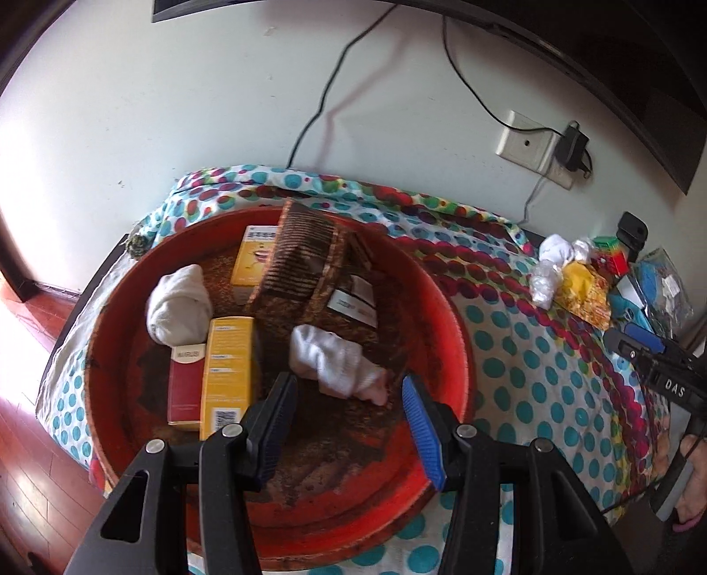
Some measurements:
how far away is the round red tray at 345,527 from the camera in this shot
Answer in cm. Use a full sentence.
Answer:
Measured from the camera, the round red tray at 345,527 is 13.8 cm away.
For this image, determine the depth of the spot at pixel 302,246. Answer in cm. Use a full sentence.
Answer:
The camera sees the spot at pixel 302,246 at a depth of 20.2 cm.
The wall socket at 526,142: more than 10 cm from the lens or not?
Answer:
Yes.
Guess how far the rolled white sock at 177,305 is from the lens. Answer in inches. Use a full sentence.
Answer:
The rolled white sock at 177,305 appears at a camera distance of 7.1 in.
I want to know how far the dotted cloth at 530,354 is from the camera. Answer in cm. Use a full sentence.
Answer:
Seen from the camera, the dotted cloth at 530,354 lies at a depth of 25.5 cm.
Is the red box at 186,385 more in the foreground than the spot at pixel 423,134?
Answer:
Yes.
